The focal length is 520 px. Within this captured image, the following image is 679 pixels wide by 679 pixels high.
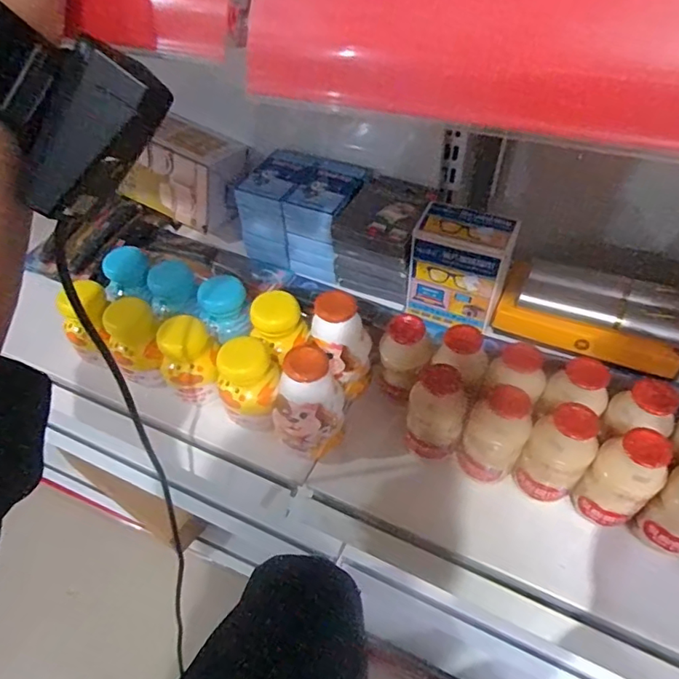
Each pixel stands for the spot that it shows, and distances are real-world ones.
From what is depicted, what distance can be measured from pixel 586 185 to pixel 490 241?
0.202m

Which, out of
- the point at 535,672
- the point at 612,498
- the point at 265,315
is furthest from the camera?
the point at 535,672

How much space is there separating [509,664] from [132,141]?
3.280ft

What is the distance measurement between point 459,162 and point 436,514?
14.28 inches

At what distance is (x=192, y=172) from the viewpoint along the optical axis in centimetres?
61.0

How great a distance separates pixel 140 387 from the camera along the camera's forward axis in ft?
1.634

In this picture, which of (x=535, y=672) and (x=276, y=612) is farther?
(x=535, y=672)

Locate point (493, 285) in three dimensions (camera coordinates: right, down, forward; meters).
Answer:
(0.142, -0.048, 0.492)

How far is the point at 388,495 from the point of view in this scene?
17.08 inches

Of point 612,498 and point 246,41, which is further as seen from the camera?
point 612,498

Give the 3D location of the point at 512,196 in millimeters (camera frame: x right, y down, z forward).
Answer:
(193, -157, 605)

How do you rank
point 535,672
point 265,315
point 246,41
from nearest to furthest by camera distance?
point 246,41 → point 265,315 → point 535,672

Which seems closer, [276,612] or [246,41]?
[246,41]

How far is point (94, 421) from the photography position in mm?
527

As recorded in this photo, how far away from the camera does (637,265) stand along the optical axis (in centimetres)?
60.2

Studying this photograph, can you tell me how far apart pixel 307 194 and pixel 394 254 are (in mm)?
116

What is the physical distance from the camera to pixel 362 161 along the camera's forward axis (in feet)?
1.976

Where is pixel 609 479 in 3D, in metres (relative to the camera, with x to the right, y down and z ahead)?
(0.191, 0.100, 0.367)

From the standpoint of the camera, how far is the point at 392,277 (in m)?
0.544

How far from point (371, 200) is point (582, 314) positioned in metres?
0.234

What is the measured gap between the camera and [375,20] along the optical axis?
0.212 m

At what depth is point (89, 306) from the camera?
18.55 inches
